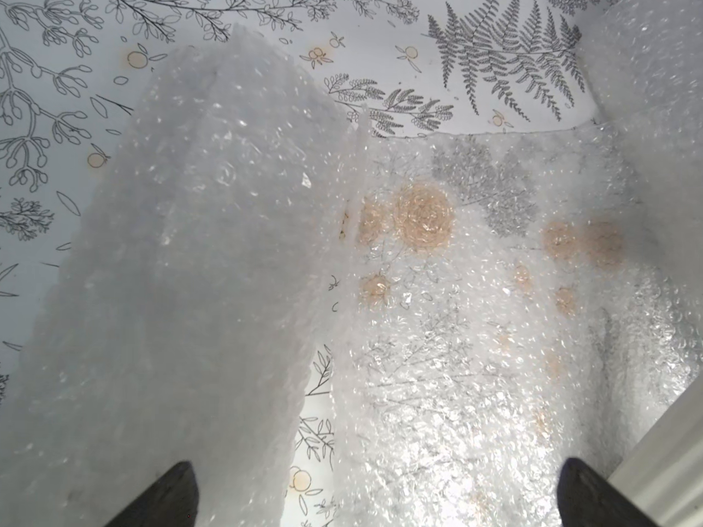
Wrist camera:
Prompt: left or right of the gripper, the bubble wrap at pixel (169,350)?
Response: Left

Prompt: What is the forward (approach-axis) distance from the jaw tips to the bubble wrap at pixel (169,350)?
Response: 2.5 centimeters

